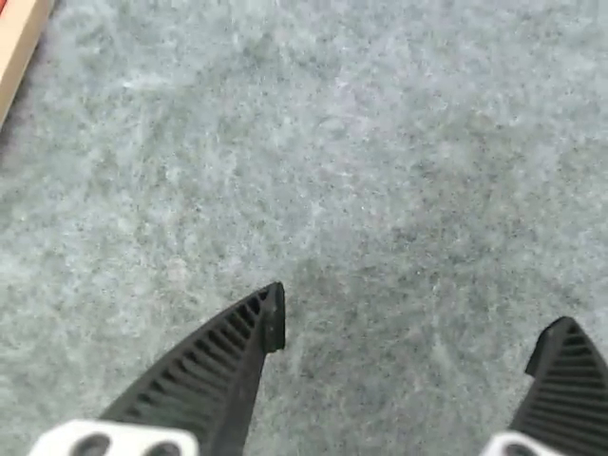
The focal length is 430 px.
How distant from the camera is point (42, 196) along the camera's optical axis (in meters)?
0.149

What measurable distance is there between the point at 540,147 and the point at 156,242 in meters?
0.156

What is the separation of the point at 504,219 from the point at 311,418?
0.341 feet

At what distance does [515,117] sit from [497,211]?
0.043 meters

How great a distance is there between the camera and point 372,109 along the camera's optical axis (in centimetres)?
17.2

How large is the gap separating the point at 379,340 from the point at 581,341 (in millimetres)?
64

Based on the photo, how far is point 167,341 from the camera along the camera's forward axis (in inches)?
5.63

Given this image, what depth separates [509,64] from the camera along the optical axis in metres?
0.185

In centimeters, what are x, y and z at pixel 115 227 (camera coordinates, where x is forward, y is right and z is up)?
(14.9, -6.9, 0.0)

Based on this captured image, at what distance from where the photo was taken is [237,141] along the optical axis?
6.37 inches

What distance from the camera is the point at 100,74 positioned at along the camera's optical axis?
16.1cm

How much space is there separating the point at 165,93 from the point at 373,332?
0.117 meters

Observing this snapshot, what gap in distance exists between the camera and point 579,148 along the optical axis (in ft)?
0.588

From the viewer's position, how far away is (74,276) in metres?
0.144

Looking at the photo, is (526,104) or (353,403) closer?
(353,403)

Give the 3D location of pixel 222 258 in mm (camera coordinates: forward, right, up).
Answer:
(151, -32, -11)

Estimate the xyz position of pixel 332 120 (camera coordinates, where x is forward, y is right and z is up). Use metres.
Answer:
(0.169, 0.008, 0.043)

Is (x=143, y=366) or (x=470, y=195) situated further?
(x=470, y=195)

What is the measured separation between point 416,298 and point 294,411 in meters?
0.058

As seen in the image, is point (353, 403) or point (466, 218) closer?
point (353, 403)

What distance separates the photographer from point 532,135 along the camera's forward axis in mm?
178
